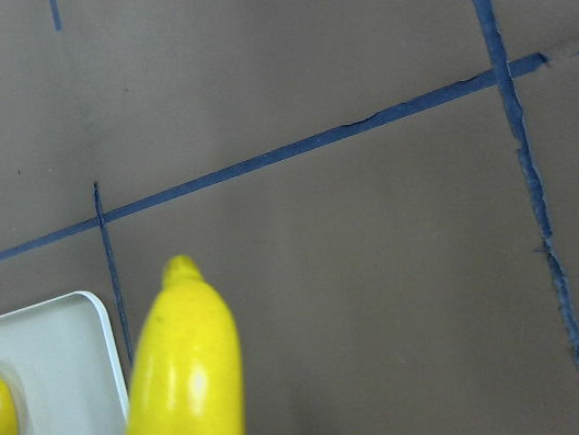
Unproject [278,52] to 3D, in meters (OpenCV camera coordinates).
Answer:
(-0.009, -0.130, 0.393)

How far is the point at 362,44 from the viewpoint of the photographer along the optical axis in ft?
1.166

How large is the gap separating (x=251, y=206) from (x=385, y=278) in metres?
0.128

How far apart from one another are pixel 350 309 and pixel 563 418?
151 mm

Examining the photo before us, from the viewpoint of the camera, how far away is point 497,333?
1.073 feet

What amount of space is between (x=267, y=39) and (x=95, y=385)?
1.329 feet

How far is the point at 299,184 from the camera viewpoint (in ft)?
1.298

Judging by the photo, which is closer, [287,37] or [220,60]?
[287,37]

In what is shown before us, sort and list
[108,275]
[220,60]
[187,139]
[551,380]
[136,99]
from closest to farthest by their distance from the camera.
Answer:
[551,380] → [220,60] → [187,139] → [136,99] → [108,275]

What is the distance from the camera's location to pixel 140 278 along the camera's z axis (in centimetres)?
50.3

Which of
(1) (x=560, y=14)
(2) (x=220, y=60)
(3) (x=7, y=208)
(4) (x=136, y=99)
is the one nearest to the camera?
(1) (x=560, y=14)

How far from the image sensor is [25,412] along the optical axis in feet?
2.076

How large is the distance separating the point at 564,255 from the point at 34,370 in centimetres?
58.7

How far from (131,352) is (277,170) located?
257 millimetres

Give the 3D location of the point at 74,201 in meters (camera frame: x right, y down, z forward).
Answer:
(-0.231, -0.018, 0.547)

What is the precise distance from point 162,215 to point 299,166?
0.157 m

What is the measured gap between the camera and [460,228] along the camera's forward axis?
33.3 centimetres

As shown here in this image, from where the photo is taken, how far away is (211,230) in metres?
0.448

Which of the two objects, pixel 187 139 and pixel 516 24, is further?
pixel 187 139

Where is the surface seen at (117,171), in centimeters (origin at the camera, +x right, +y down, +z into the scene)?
(-17.1, -4.6, 50.6)

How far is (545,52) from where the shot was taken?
29.5 centimetres

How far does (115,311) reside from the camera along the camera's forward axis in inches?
20.77

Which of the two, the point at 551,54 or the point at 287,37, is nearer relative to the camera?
the point at 551,54
